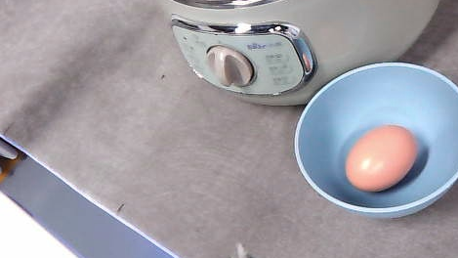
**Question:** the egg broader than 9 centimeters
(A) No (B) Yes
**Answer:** A

